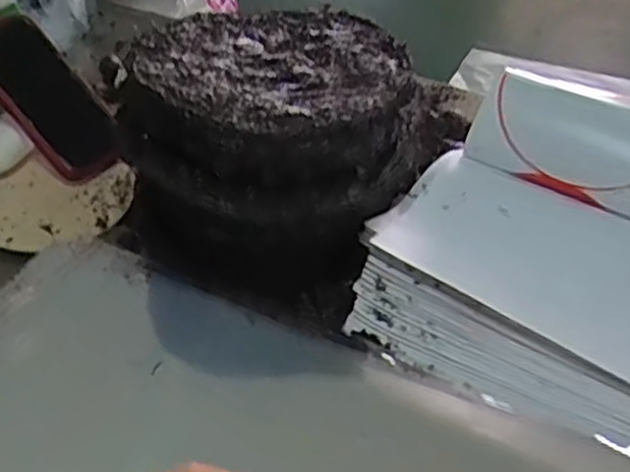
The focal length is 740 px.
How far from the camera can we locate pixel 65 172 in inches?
24.73

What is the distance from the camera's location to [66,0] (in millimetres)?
859

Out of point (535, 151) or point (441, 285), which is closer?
point (441, 285)

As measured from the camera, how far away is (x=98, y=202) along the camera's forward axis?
61.2 cm

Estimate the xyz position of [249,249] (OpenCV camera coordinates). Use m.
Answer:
(-0.048, 0.010, 0.538)

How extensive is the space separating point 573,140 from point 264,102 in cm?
26.5

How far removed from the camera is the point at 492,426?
47.0cm

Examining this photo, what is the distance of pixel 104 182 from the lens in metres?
0.632

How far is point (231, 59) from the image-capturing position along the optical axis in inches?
21.64

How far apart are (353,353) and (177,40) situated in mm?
275

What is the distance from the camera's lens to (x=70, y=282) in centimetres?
53.2

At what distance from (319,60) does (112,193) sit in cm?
21.1

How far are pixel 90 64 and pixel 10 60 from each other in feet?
0.764

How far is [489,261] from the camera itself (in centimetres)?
58.0

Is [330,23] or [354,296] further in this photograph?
[330,23]

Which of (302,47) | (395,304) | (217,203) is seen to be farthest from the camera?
(302,47)

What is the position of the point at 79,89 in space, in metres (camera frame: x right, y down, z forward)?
(-0.214, -0.134, 0.658)

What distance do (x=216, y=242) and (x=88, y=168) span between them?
16.9cm

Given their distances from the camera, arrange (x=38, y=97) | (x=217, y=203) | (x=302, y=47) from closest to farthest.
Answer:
1. (x=217, y=203)
2. (x=302, y=47)
3. (x=38, y=97)

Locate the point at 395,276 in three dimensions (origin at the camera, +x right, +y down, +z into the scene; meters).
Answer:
(0.055, 0.028, 0.519)

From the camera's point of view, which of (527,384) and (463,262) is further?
(463,262)

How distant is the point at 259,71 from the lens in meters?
0.533

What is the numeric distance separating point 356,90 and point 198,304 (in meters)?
0.186
